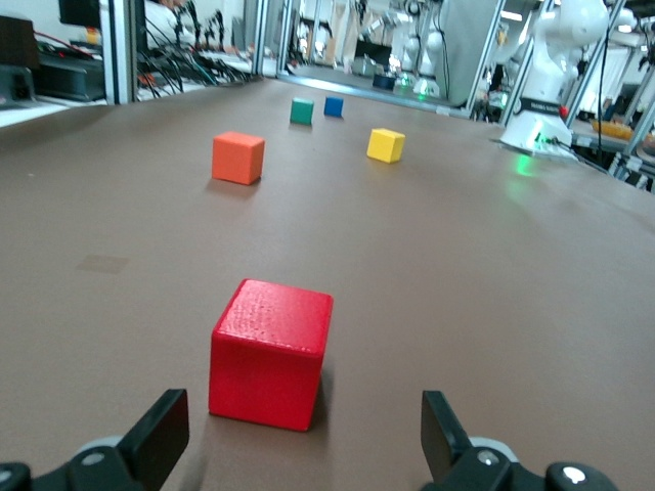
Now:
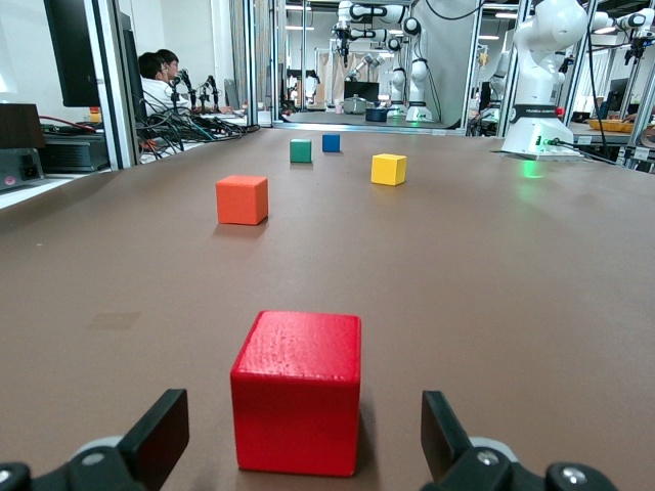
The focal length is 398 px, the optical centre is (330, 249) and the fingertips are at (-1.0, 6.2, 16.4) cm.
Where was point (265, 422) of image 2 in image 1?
[236, 378]
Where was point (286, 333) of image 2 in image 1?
[264, 303]
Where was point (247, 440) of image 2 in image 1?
[219, 390]
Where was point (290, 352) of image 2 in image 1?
[266, 321]
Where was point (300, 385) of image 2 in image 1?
[271, 351]
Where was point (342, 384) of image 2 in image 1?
[308, 355]
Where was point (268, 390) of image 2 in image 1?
[243, 351]
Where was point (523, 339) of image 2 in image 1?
[479, 331]
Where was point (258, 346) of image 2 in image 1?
[238, 311]
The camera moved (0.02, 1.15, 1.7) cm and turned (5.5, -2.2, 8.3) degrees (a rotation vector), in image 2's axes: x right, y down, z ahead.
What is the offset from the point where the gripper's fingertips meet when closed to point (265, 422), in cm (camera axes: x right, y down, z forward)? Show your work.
In image 1: (236, 378)
Lens distortion: small
Without the rotation = (236, 378) rotated by (-5.5, 2.2, -8.3) degrees = (272, 432)
Shift in y = 432 - 422 = 10 px
Pixels from centre = 432 - 249 = 183 px
Depth = (focal length · move down - pixels from centre · move ahead) / shift = (398 · 1.15 - 183 · 1.7) / 10 = (457.7 - 311.1) / 10 = 146.6 / 10 = 14.7 cm
Right of the camera = (x - centre x) · depth / focal length = (265 - 330) · 14.7 / 398 = -2.4 cm
Down from the camera = (y - centre y) · depth / focal length = (422 - 249) · 14.7 / 398 = 6.4 cm
From the fingertips = (right, down, depth) - fingertips = (-2.4, 6.4, 14.7) - (-1.0, 6.2, 16.4) = (-1.4, 0.2, -1.7) cm
Between the fingers? yes
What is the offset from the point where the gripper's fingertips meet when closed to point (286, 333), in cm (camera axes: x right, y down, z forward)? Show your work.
In image 1: (264, 303)
Lens distortion: small
Without the rotation = (264, 303) rotated by (-5.5, 2.2, -8.3) degrees = (290, 350)
Shift in y = 350 - 333 = 17 px
Pixels from centre = 350 - 249 = 101 px
Depth = (focal length · move down - pixels from centre · move ahead) / shift = (398 · 1.15 - 101 · 1.7) / 17 = (457.7 - 171.7) / 17 = 286 / 17 = 16.8 cm
Right of the camera = (x - centre x) · depth / focal length = (286 - 330) · 16.8 / 398 = -1.9 cm
Down from the camera = (y - centre y) · depth / focal length = (333 - 249) · 16.8 / 398 = 3.5 cm
From the fingertips = (right, down, depth) - fingertips = (-1.9, 3.5, 16.8) - (-1.0, 6.2, 16.4) = (-0.9, -2.7, 0.4) cm
Between the fingers? no
